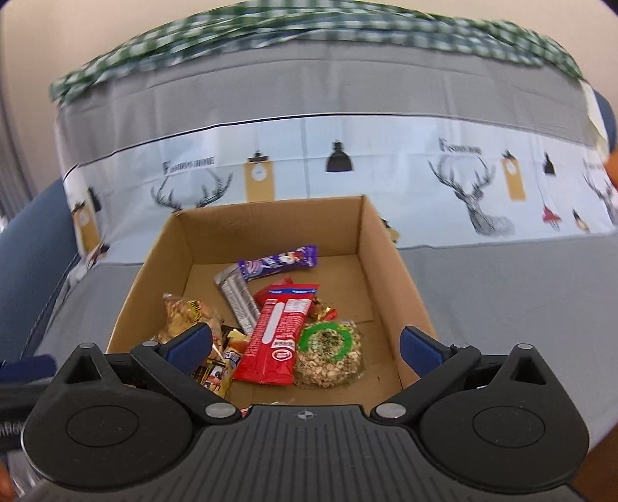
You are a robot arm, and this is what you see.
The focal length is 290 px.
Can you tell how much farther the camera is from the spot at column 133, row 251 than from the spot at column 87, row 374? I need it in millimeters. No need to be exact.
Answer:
461 millimetres
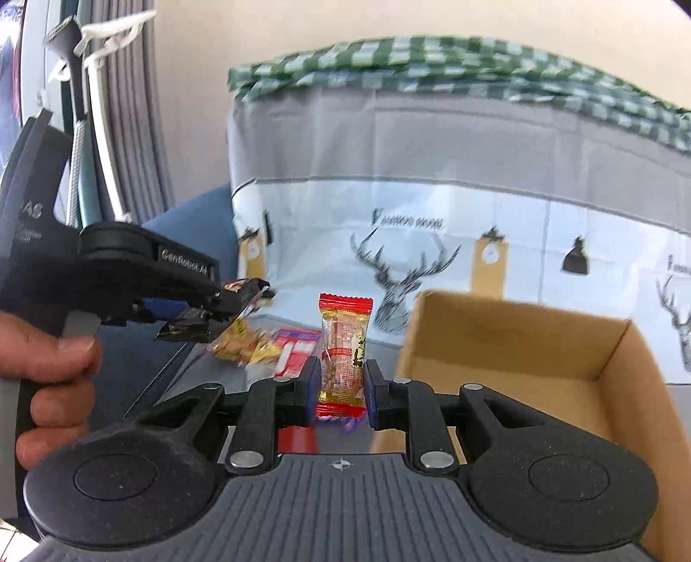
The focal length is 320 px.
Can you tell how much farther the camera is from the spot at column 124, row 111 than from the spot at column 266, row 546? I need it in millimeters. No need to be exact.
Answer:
605 millimetres
